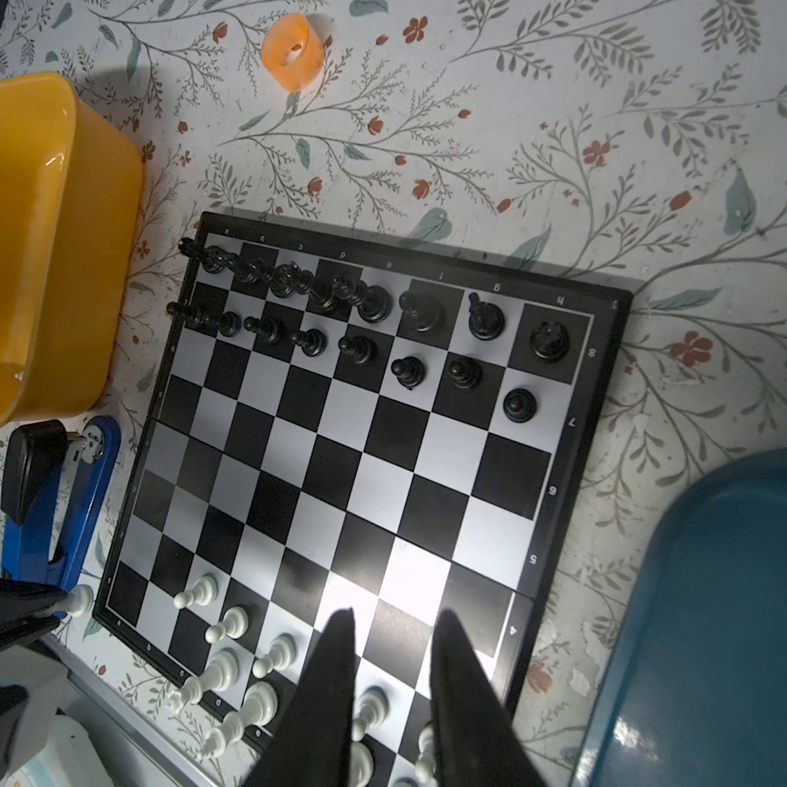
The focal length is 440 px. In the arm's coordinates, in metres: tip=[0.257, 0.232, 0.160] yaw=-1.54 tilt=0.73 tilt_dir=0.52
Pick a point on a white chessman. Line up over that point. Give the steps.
White chessman: at (217, 679)
Spot straight below the gripper: (495, 537)
Gap right in the image ≈ -0.160 m
Gap up in the image ≈ -0.082 m
Image right, in the arm's axes = (cos(yaw), sin(yaw)) = (cos(-1.54), sin(-1.54)) = (0.031, -1.000)
Image up, in the arm's axes = (-sin(yaw), cos(yaw)) = (1.000, 0.031)
Move = gap right × image right + gap up × image up = -0.160 × (0.031, -1.000) + (-0.082) × (1.000, 0.031) = (-0.087, 0.157) m
New position = tip + move = (0.257, 0.232) + (-0.087, 0.157) = (0.170, 0.389) m
Length of the move = √((-0.087)² + 0.157²) = 0.179 m
Lined up already (within 0.02 m)? 0.179 ≥ 0.02, so no
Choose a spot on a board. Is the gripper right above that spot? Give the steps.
Board: at (322, 484)
Spot straight below the gripper: (495, 537)
Gap right in the image ≈ -0.098 m
Gap up in the image ≈ 0.022 m
Image right, in the arm's axes = (cos(yaw), sin(yaw)) = (cos(-1.54), sin(-1.54)) = (0.031, -1.000)
Image up, in the arm's axes = (-sin(yaw), cos(yaw)) = (1.000, 0.031)
Move = gap right × image right + gap up × image up = -0.098 × (0.031, -1.000) + 0.022 × (1.000, 0.031) = (0.019, 0.099) m
New position = tip + move = (0.257, 0.232) + (0.019, 0.099) = (0.276, 0.331) m
Length of the move = √(0.019² + 0.099²) = 0.101 m
Lined up (within 0.02 m)? 0.101 ≥ 0.02, so no
